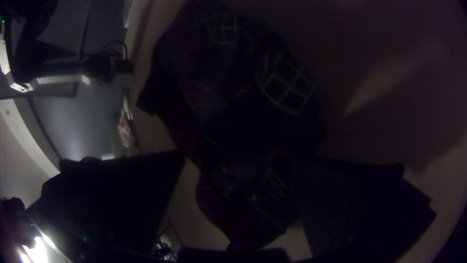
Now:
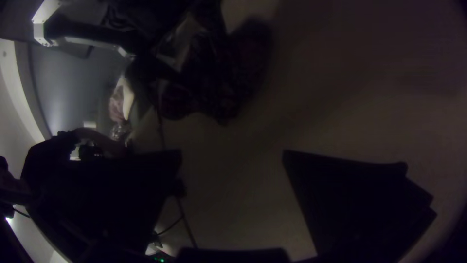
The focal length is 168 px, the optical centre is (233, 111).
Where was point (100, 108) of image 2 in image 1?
[112, 139]
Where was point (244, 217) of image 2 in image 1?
[203, 221]
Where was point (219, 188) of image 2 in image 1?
[178, 190]
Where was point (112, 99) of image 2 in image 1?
[120, 127]
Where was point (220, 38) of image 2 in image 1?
moved
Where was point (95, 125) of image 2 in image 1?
[112, 157]
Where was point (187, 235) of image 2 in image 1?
[180, 243]
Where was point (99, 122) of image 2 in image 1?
[115, 152]
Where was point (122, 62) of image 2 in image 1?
[121, 90]
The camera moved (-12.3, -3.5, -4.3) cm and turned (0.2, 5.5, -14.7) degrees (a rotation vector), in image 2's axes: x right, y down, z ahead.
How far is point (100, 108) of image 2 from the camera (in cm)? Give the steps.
Same point in image 1: (112, 139)
Lens distortion: too large to triangulate
Estimated depth ≈ 194.6 cm
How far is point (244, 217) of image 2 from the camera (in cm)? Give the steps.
Same point in image 1: (203, 221)
Lens distortion: too large to triangulate
Estimated depth ≈ 24.3 cm
